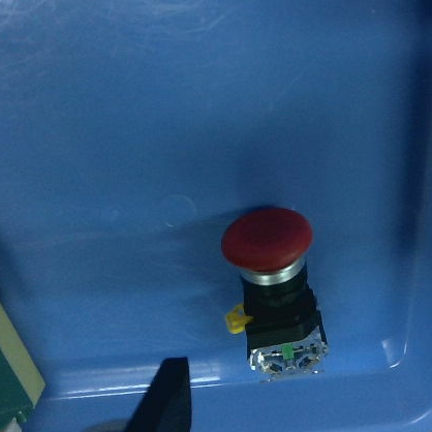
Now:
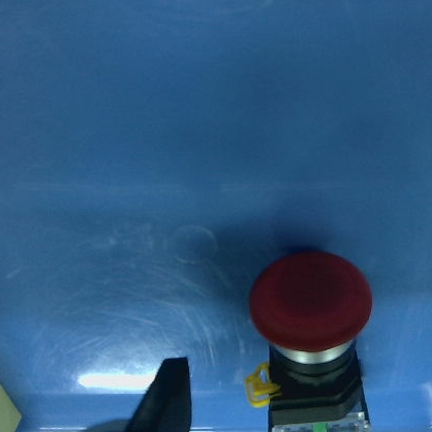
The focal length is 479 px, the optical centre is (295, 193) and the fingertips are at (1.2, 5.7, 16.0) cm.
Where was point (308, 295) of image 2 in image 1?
[265, 233]
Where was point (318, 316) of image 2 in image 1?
[273, 245]
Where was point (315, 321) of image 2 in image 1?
[270, 248]
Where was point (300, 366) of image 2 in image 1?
[264, 289]
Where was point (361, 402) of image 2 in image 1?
[319, 327]
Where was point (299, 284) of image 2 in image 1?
[258, 227]
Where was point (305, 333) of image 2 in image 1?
[263, 255]
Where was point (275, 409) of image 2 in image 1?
[250, 333]
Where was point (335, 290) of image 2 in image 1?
[285, 228]
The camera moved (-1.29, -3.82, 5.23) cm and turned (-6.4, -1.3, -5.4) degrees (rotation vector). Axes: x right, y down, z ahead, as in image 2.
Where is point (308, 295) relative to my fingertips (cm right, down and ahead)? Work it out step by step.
Match in image 1: (265, 233)
Lens distortion: small
With the camera's turn undone = (265, 233) rotated by (6.4, 1.3, 5.4) degrees = (275, 177)
Shift in y = 177 - 295 = -118 px
Pixels from centre = 177 - 193 = -16 px
Depth = (focal length · move down - pixels from centre · move ahead) / shift = (479 · (-3.82) - (-16) · 5.23) / (-118) = (-1829.78 - (-83.68)) / (-118) = -1746.1 / (-118) = 14.8 cm
Right of the camera = (x - centre x) · depth / focal length = (308 - 295) · 14.8 / 479 = 0.4 cm
Down from the camera = (y - centre y) · depth / focal length = (295 - 193) · 14.8 / 479 = 3.2 cm
From the fingertips = (right, down, depth) - fingertips = (0.4, 3.2, 14.8) - (1.2, 5.7, 16.0) = (-0.8, -2.5, -1.2) cm
Between the fingers? no
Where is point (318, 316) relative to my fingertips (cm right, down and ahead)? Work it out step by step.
Match in image 1: (273, 245)
Lens distortion: small
With the camera's turn undone = (273, 245) rotated by (6.4, 1.3, 5.4) degrees = (282, 190)
Shift in y = 190 - 316 = -126 px
Pixels from centre = 190 - 193 = -3 px
Depth = (focal length · move down - pixels from centre · move ahead) / shift = (479 · (-3.82) - (-3) · 5.23) / (-126) = (-1829.78 - (-15.69)) / (-126) = -1814.09 / (-126) = 14.4 cm
Right of the camera = (x - centre x) · depth / focal length = (318 - 295) · 14.4 / 479 = 0.7 cm
Down from the camera = (y - centre y) · depth / focal length = (316 - 193) · 14.4 / 479 = 3.7 cm
From the fingertips = (right, down, depth) - fingertips = (0.7, 3.7, 14.4) - (1.2, 5.7, 16.0) = (-0.5, -2.0, -1.6) cm
Between the fingers? no
